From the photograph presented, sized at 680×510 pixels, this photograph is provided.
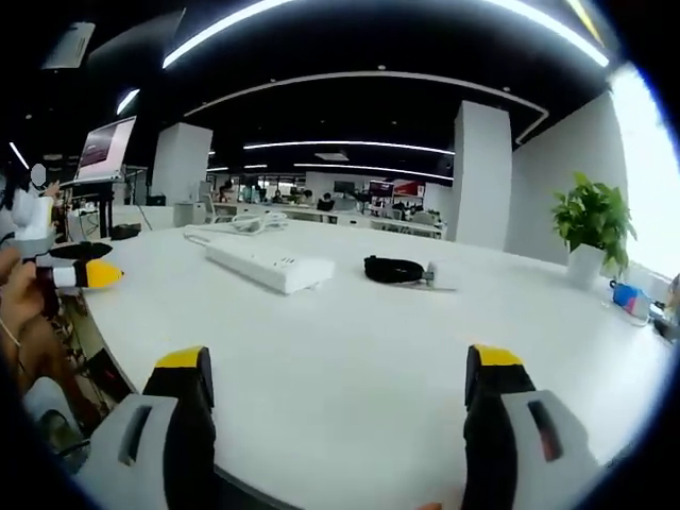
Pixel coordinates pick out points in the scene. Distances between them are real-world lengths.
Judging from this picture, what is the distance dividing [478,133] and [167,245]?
10.480ft

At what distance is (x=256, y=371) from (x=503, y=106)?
349.0cm

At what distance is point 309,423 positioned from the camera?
8.1cm

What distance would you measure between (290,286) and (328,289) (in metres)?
0.050

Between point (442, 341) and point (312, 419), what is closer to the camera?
point (312, 419)

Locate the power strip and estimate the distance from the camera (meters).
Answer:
(259, 264), 0.251 meters

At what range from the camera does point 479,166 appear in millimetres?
2256

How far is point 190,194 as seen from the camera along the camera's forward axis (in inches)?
144.81

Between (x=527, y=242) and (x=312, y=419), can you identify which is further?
(x=527, y=242)

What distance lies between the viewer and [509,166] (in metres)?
2.107

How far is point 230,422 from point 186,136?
5168 millimetres

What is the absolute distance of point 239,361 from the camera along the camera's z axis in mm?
117

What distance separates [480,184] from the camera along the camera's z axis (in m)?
2.294

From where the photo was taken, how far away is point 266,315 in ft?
0.607

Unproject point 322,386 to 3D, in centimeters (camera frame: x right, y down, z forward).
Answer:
(-0.9, 7.4, 10.8)

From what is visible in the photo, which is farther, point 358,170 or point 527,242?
point 358,170

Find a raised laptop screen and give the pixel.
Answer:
(104, 151)

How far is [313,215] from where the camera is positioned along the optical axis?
3110 millimetres

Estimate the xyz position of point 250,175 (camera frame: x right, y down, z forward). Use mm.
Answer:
(-2221, -1936, 5045)

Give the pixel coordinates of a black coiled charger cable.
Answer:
[395, 270]
